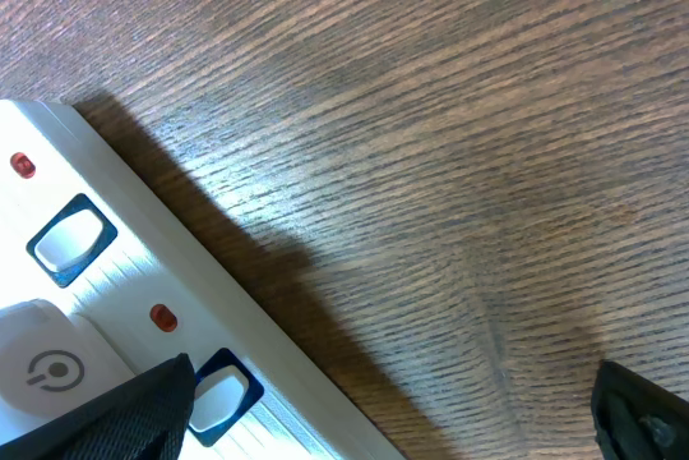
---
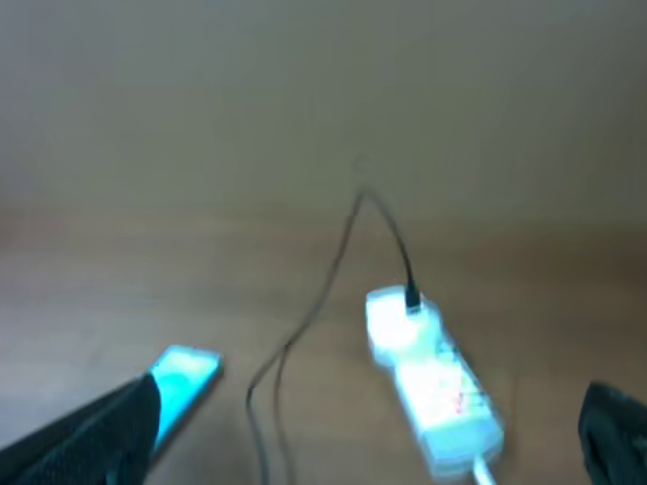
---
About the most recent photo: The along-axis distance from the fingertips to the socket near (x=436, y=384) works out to 229 millimetres.
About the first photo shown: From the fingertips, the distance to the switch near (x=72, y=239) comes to 89 millimetres.
